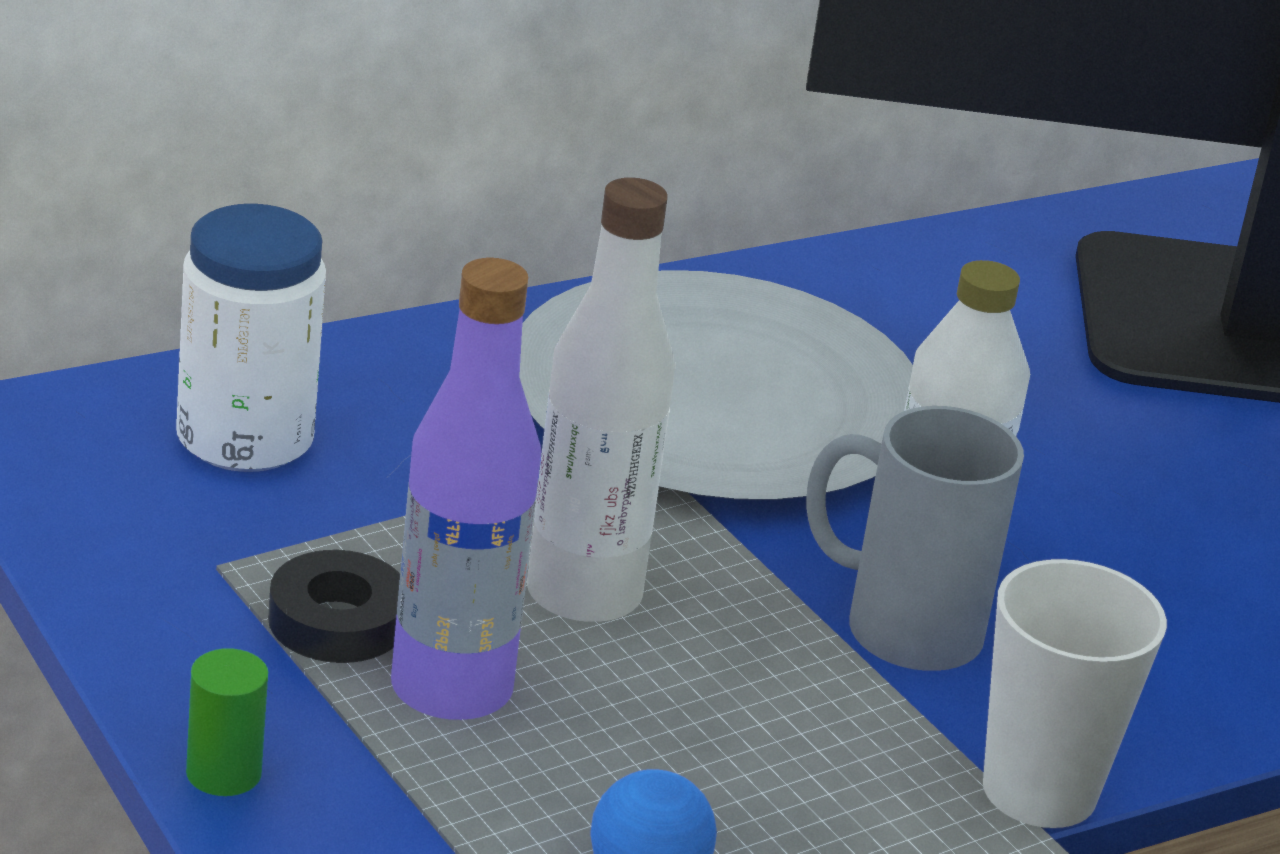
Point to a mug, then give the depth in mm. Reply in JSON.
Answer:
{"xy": [925, 533], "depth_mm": 1600}

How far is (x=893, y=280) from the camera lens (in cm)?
197.3

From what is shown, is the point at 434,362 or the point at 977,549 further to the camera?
the point at 434,362

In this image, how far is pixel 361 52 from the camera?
2027mm

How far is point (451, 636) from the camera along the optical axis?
1536 mm

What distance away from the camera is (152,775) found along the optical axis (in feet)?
4.944

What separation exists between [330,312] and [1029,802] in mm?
747

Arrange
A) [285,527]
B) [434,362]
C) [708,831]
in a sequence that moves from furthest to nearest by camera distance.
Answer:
[434,362] → [285,527] → [708,831]

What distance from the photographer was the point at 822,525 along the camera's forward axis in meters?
1.668

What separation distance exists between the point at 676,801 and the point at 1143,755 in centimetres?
28.3

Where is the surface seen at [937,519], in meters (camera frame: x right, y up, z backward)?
(0.146, -0.045, -1.594)

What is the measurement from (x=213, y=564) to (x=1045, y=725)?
43.4cm

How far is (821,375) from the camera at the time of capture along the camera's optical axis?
185.7cm

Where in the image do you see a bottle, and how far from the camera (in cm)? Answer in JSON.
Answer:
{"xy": [470, 512], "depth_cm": 149.7}

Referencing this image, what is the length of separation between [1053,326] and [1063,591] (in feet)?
1.399

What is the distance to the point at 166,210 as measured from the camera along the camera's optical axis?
6.625 feet

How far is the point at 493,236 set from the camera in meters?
2.158

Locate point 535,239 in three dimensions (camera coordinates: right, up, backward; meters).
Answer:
(-0.070, 0.125, -2.176)
